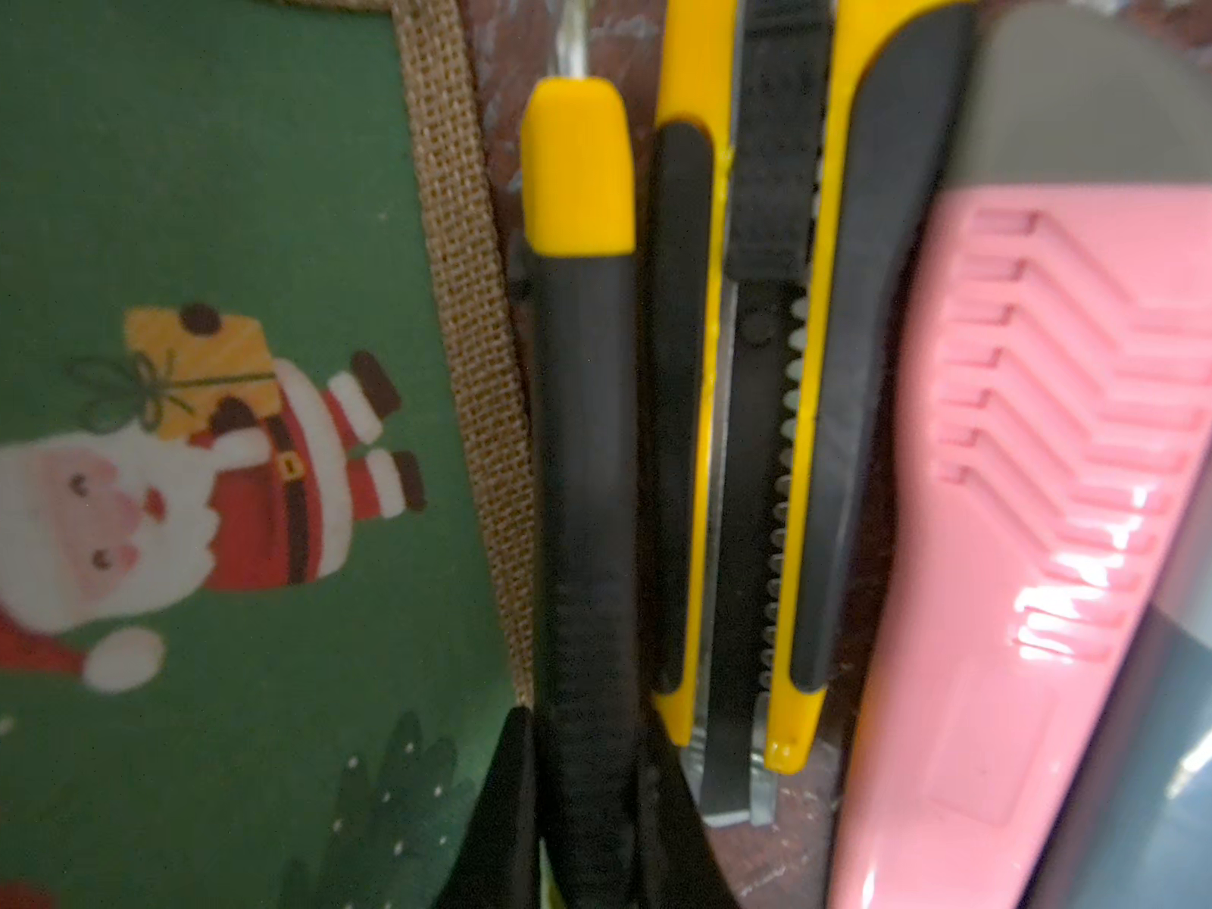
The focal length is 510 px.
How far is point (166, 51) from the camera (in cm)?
7.2
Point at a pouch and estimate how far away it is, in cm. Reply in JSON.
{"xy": [195, 235], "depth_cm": 7.5}
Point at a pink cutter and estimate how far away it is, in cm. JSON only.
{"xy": [1060, 472], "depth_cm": 6.6}
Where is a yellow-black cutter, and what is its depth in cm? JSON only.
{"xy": [745, 395], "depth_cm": 7.7}
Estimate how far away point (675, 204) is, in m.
0.072
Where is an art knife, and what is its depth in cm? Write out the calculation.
Pixel: (581, 395)
Endpoints: (542, 495), (637, 491)
Size in pixels = √((637 − 542)² + (495 − 491)²) = 95 px
True size ≈ 1.3 cm
Depth = focal length × true size ÷ size in pixels = 510 × 1.3 ÷ 95 = 7.0 cm
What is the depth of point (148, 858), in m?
0.065
